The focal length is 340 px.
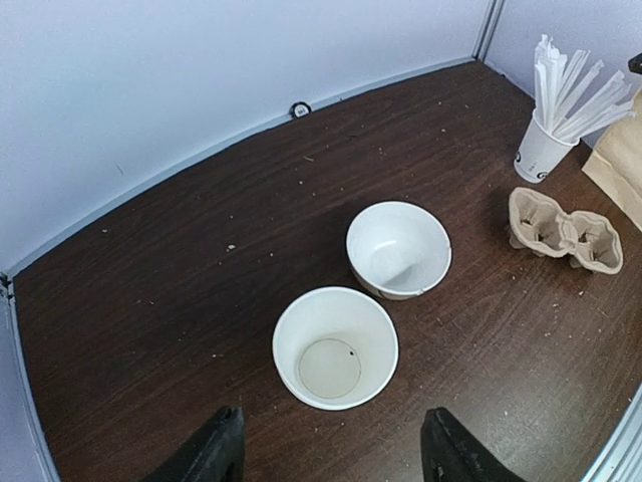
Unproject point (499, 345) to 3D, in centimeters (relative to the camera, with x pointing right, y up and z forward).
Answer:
(20.8, -11.6, 36.9)

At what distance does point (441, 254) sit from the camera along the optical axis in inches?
14.45

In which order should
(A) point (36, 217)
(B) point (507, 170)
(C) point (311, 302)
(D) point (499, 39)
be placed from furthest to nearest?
(D) point (499, 39), (B) point (507, 170), (A) point (36, 217), (C) point (311, 302)

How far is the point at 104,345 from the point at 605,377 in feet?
2.208

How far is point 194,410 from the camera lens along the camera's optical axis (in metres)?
0.325

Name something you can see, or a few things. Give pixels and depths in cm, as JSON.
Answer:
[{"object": "top cup", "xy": [335, 347], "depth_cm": 32.7}]

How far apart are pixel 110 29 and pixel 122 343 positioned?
390 millimetres

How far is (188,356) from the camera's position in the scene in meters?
0.355

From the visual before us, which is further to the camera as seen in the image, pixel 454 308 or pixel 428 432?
pixel 454 308

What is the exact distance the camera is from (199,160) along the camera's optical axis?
506 mm

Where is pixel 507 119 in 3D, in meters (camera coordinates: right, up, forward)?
(0.362, 0.268, 0.590)

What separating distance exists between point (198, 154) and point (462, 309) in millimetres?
465

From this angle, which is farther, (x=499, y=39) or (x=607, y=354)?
(x=499, y=39)

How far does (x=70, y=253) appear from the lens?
0.413m

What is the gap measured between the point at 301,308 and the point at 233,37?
1.312 feet

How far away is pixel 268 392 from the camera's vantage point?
1.116ft

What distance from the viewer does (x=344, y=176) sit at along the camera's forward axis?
19.29 inches

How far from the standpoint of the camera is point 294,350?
286 millimetres
